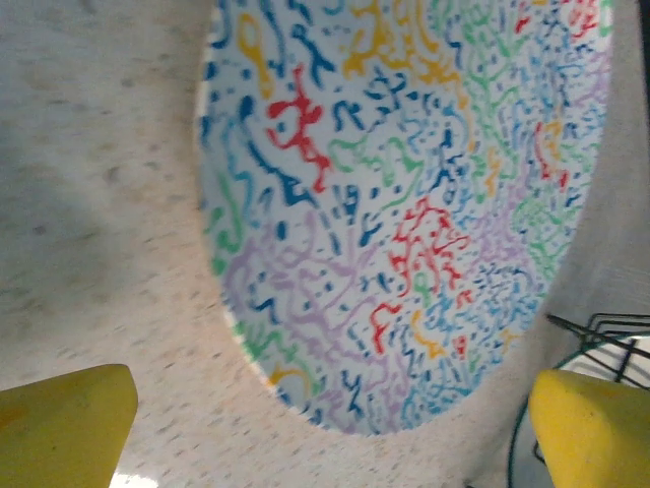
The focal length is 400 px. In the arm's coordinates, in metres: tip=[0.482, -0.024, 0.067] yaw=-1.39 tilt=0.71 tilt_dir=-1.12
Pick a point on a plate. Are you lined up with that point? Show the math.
Plate: at (400, 149)
Spot straight below the gripper: (259, 333)
Gap right in the image ~ 0.067 m
Gap up in the image ~ 0.050 m
Image right, in the arm's axes = (cos(yaw), sin(yaw)) = (cos(-1.39), sin(-1.39)) = (0.180, -0.984)
Image up, in the arm's axes = (-sin(yaw), cos(yaw)) = (0.984, 0.180)
Move = gap right * image right + gap up * image up = 0.067 * (0.180, -0.984) + 0.050 * (0.984, 0.180) = (0.061, -0.057) m
Goal = tip + move = (0.482, -0.024) + (0.061, -0.057) = (0.543, -0.081) m
Distance to move = sqrt(0.061**2 + (-0.057)**2) = 0.083 m
Lined up (within 0.02 m)? 0.083 >= 0.02, so no
